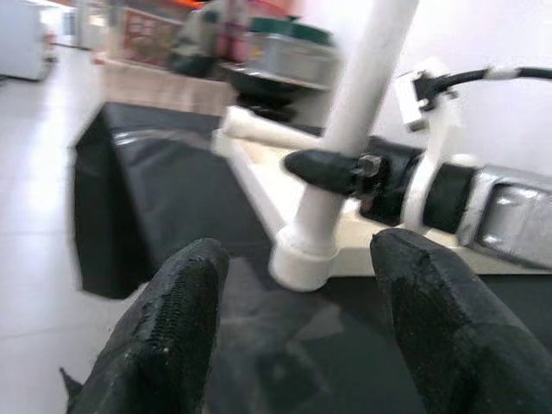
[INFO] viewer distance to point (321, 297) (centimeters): 30.6
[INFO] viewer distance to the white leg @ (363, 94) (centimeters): 24.2
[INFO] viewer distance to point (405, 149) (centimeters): 25.8
